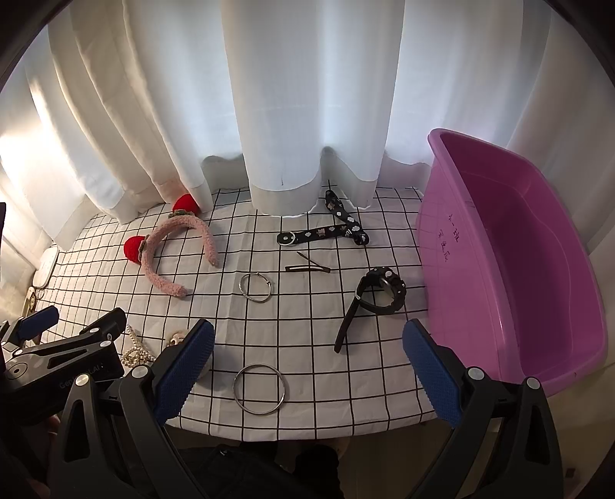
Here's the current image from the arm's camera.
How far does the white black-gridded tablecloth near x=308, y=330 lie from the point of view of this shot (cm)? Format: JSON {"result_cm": 32.2}
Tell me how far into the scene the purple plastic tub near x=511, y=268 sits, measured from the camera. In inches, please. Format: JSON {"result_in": 13.2}
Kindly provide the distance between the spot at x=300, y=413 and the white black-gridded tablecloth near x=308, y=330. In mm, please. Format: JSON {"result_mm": 117}
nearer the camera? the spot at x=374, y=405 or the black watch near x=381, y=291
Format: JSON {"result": "spot at x=374, y=405"}
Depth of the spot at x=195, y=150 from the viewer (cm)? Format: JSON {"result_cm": 35.2}
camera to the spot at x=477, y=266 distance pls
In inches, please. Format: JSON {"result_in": 7.1}
